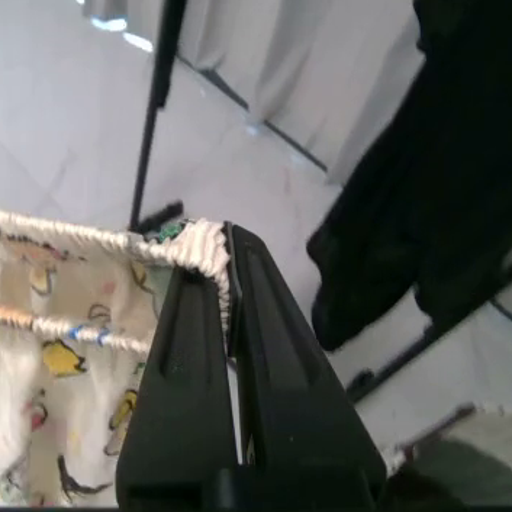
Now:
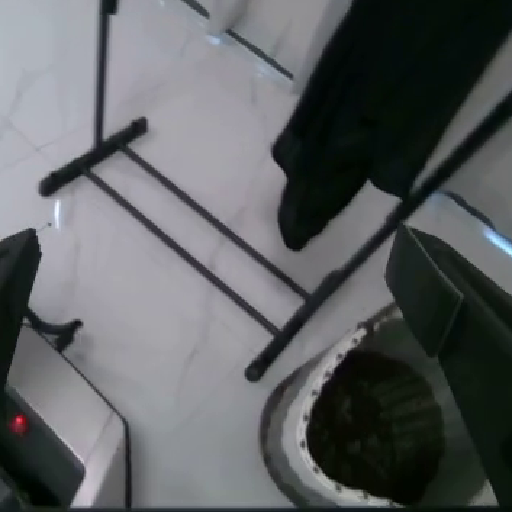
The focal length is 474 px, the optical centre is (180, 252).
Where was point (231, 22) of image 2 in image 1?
[268, 114]
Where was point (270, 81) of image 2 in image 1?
[304, 172]
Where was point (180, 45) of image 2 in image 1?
[219, 133]
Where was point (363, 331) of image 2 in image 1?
[402, 455]
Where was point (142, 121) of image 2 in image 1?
[178, 204]
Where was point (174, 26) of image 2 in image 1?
[214, 115]
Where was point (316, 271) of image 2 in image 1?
[348, 370]
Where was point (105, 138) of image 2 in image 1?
[141, 218]
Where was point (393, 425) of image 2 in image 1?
out of view
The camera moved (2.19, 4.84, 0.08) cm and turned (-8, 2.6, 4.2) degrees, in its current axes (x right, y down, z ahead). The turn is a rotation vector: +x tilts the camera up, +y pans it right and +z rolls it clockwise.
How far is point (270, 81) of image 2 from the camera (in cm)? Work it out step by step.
Same point in image 1: (304, 172)
Lens distortion: small
With the camera's turn undone = (304, 172) rotated by (8, -2.6, -4.2) degrees = (276, 95)
Shift in y = 95 - 81 = 14 px
Pixels from centre = 95 - 252 = -157 px
Depth = (focal length * move down - pixels from centre * move ahead) / shift = (474 * 4.84 - (-157) * 0.08) / 14 = (2294.16 - (-12.56)) / 14 = 2306.72 / 14 = 164.8 cm
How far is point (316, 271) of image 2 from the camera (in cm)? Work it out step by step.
Same point in image 1: (348, 370)
Lens distortion: small
With the camera's turn undone = (348, 370) rotated by (8, -2.6, -4.2) degrees = (326, 289)
Shift in y = 289 - 271 = 18 px
Pixels from centre = 289 - 252 = 37 px
Depth = (focal length * move down - pixels from centre * move ahead) / shift = (474 * 4.84 - 37 * 0.08) / 18 = (2294.16 - 2.96) / 18 = 2291.2 / 18 = 127.3 cm
